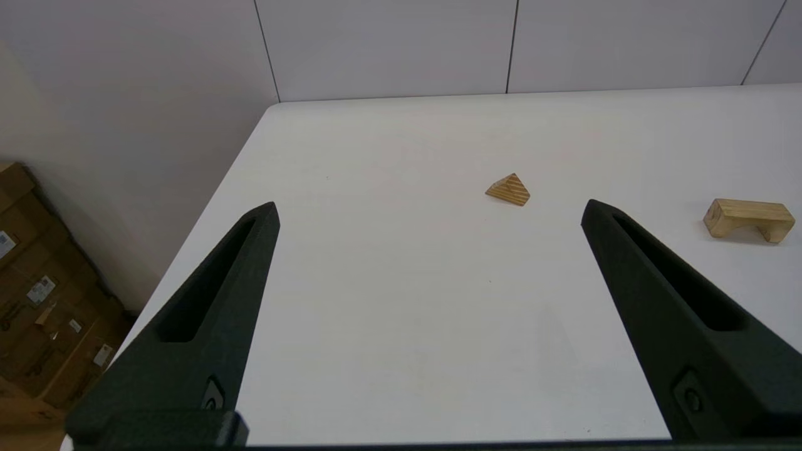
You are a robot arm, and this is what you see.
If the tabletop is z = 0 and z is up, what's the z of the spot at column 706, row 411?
Its height is 8.5 inches.
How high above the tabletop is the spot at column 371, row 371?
Its height is 0.0 inches.
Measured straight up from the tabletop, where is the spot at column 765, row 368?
It's 8.9 inches up.
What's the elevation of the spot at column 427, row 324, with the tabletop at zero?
Its height is 0.0 inches.
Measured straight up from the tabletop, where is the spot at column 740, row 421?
Its height is 8.8 inches.
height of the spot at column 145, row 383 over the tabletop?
It's 9.0 inches up.
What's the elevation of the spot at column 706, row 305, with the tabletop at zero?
Its height is 8.7 inches.
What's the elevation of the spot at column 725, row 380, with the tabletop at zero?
It's 8.8 inches up.
